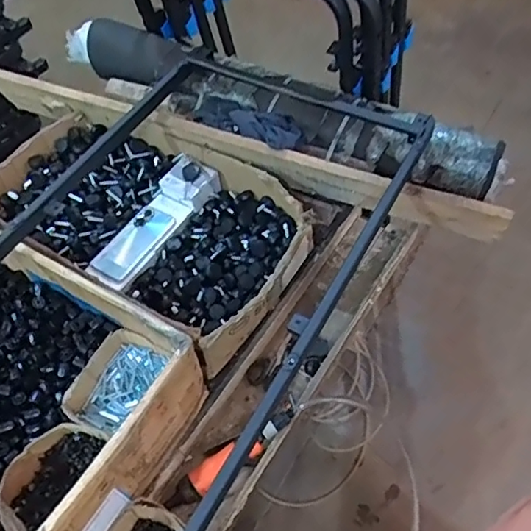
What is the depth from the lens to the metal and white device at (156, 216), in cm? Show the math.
Edges: (206, 166), (106, 284)
Real size across the line of sight: about 28.5 cm
Apparent size = sqrt((206 - 106)^2 + (284 - 166)^2) = 155 px
Focal length: about 550 px
Depth = focal length * real size / apparent size = 550 * 28.5 / 155 = 101.1 cm
